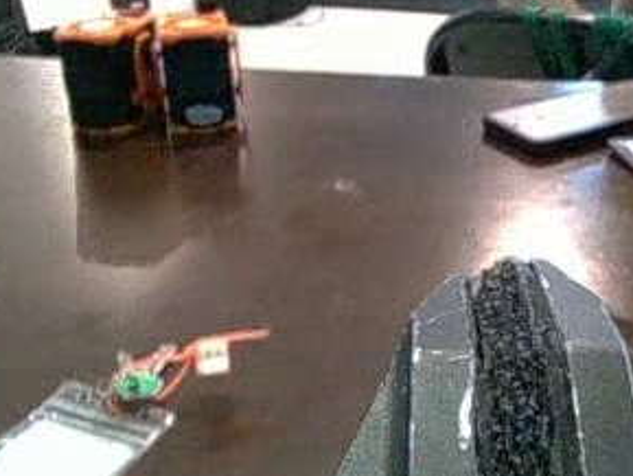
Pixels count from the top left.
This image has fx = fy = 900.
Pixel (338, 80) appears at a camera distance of 842 mm.
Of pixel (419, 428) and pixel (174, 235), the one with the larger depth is pixel (174, 235).
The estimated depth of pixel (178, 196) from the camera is 630 mm.
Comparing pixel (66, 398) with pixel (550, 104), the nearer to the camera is pixel (66, 398).
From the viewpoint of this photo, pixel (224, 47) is 718 mm away.
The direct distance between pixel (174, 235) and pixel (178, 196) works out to 62 mm.
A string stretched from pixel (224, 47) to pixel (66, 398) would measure 370 mm.
